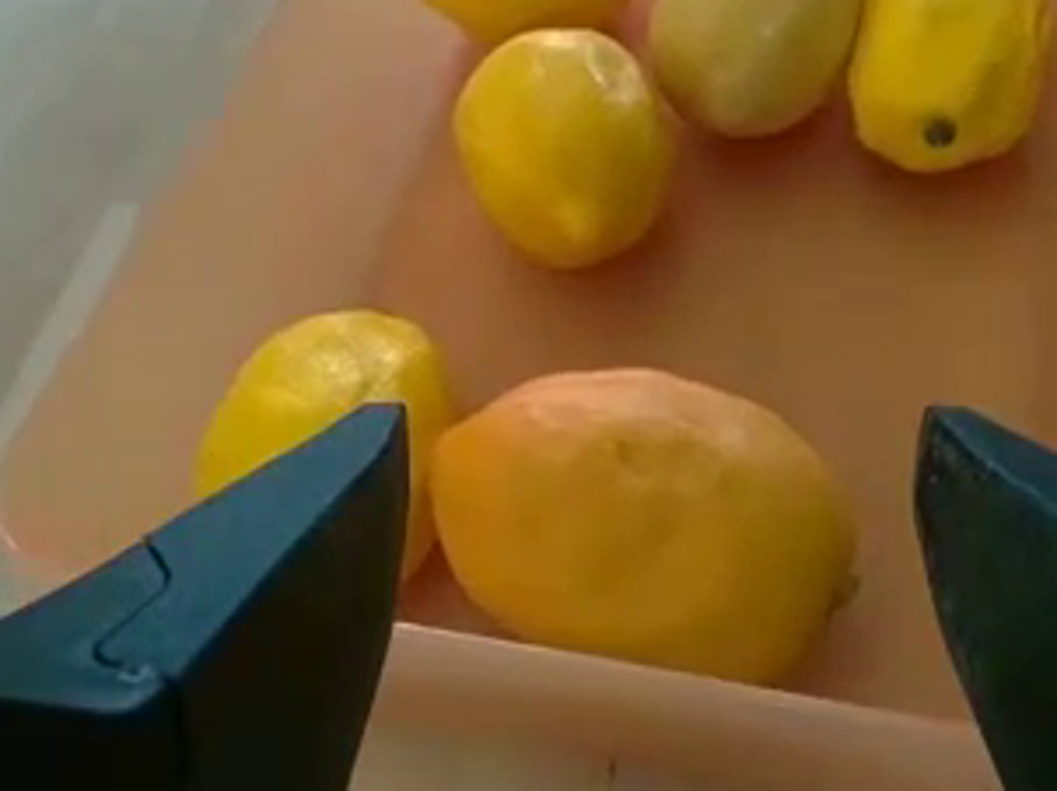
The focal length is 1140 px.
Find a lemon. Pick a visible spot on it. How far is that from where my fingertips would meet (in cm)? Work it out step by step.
Where the fingertips would meet: at (675, 455), depth: about 11.0 cm
Lemon: at (565, 138), depth: about 25.3 cm
Forward = object depth - fingertip depth = 25.3 - 11.0 = 14.3 cm
Right of the fingertips: about -1.1 cm
Down from the fingertips: about -4.5 cm
Total distance = sqrt(forward^2 + right^2 + down^2) = sqrt(14.3^2 + (-1.1)^2 + (-4.5)^2) = 15.0 cm
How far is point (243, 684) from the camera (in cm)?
6.5
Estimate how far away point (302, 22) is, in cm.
27.6
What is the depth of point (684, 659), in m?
0.180
